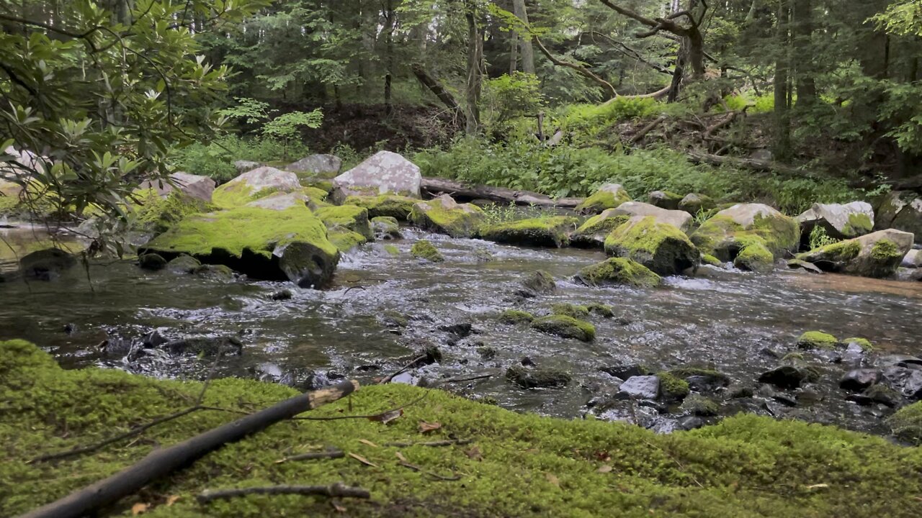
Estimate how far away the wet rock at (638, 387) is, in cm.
492.6
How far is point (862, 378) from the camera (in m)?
5.270
